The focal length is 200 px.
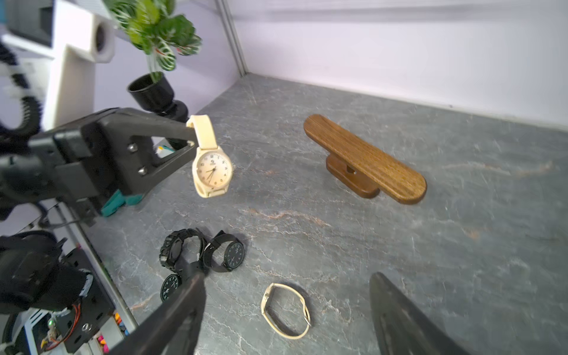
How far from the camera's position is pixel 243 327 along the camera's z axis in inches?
11.62

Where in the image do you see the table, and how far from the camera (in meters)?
(461, 246), 0.307 meters

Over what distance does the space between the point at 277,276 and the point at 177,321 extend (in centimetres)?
27.7

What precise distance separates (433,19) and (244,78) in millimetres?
630

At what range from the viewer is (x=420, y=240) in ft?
1.060

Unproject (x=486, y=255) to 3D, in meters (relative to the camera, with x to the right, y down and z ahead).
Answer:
(0.297, 0.115, 0.294)

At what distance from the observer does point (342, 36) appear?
552 millimetres

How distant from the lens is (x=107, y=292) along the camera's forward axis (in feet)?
1.213

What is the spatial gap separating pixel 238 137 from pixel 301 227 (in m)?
0.330

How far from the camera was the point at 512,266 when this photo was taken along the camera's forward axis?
0.918ft

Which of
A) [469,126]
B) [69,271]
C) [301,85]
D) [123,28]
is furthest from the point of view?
[301,85]

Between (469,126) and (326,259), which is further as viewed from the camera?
(469,126)

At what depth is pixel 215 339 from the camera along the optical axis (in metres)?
0.292

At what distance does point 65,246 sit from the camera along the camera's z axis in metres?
0.448

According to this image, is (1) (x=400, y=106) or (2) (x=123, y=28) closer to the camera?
(2) (x=123, y=28)

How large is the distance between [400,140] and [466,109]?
0.187 m

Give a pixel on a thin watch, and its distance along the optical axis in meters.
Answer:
(285, 310), 0.298 meters

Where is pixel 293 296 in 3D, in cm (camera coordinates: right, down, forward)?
(1.2, 17.9, 30.8)

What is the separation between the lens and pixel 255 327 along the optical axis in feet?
0.959
